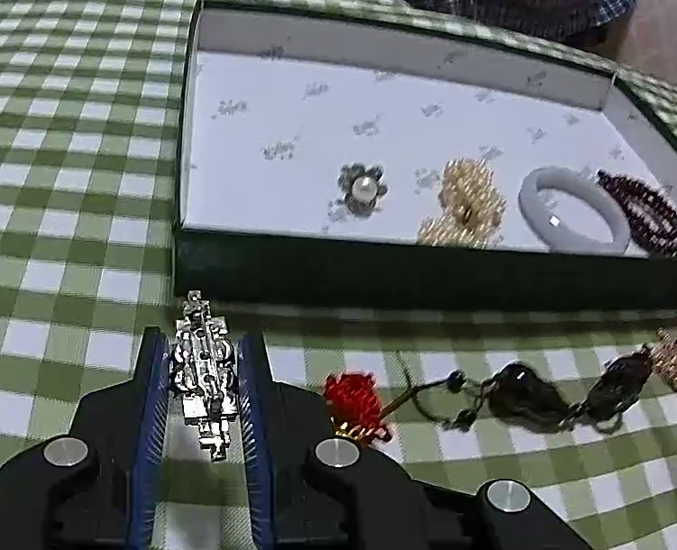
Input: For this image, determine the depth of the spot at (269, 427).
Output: 8.5 cm
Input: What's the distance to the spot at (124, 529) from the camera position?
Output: 6.2 cm
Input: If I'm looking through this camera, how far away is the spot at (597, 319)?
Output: 23.9 cm
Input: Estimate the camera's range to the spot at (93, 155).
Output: 23.2 cm
